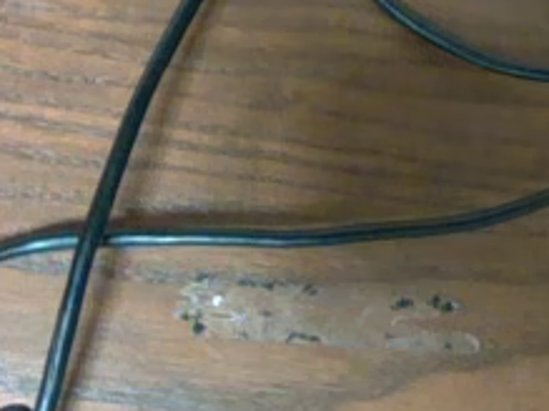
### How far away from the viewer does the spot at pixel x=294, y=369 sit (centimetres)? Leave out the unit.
22

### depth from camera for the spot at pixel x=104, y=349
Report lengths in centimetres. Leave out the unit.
22

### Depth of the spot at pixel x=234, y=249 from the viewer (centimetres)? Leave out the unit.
22

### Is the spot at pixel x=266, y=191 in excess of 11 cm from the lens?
yes

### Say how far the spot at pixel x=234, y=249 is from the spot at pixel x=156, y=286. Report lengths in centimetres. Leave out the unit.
2

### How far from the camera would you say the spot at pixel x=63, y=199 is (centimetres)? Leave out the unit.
22

